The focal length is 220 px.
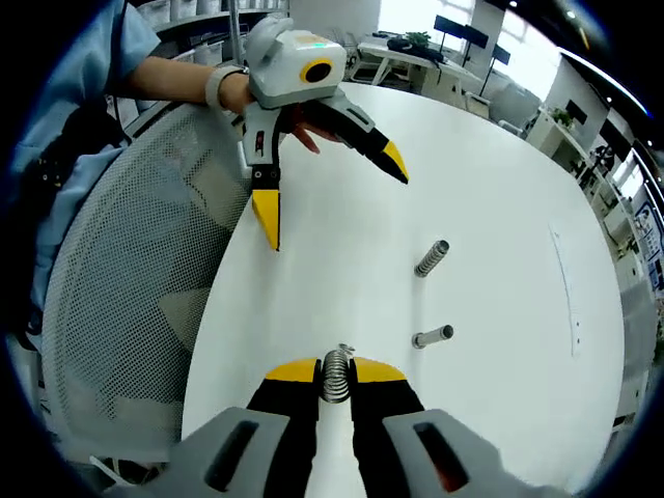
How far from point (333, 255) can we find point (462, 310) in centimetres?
16.5

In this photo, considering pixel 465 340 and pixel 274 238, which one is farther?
pixel 465 340

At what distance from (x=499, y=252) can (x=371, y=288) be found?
21.2 cm

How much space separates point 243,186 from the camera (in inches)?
12.13

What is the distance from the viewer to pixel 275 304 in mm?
216

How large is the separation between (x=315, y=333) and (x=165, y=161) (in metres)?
0.268

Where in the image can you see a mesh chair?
(136, 301)

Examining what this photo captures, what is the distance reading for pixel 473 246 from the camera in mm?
263

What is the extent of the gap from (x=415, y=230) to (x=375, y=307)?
0.382 ft

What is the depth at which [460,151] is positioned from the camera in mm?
376

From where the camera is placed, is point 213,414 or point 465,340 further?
point 465,340

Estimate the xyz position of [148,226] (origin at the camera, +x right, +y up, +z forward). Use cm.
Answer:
(-22.4, 3.6, 18.9)

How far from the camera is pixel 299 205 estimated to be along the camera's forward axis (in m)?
0.276

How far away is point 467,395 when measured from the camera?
174 mm

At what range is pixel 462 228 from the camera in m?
0.276

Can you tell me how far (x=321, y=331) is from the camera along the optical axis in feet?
0.677

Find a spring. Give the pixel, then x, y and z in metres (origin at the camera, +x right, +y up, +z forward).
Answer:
(334, 371), at (-0.001, -0.060, 0.102)

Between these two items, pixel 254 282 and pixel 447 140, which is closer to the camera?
pixel 254 282

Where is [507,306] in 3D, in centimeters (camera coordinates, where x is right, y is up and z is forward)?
(23.1, -6.7, 22.3)
